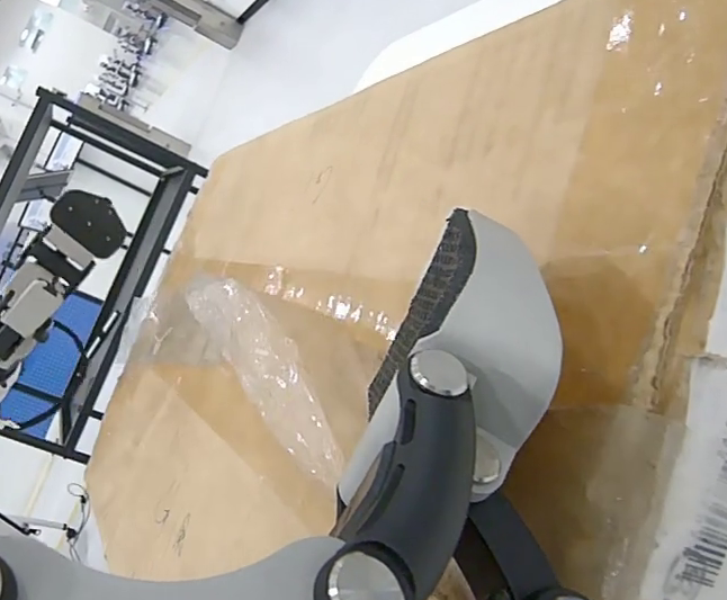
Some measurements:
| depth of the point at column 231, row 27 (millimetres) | 4258 |
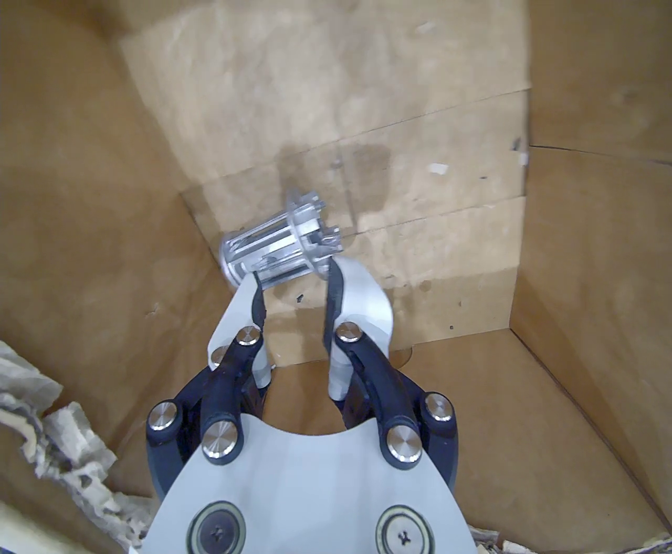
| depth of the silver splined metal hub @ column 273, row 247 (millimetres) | 145 |
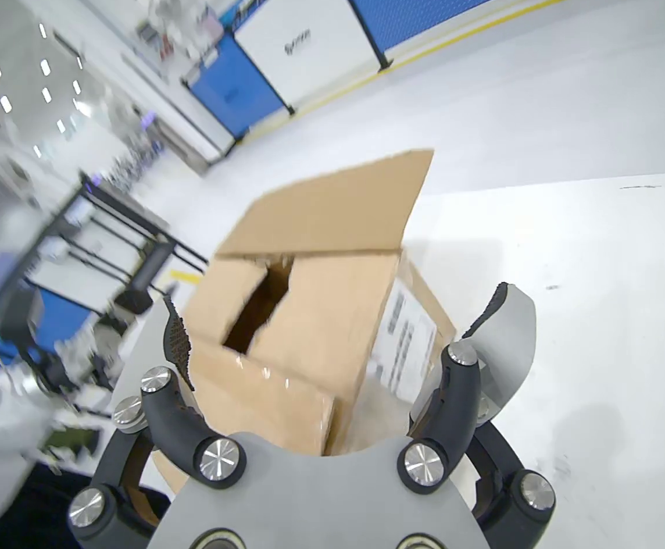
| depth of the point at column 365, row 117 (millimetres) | 2305 |
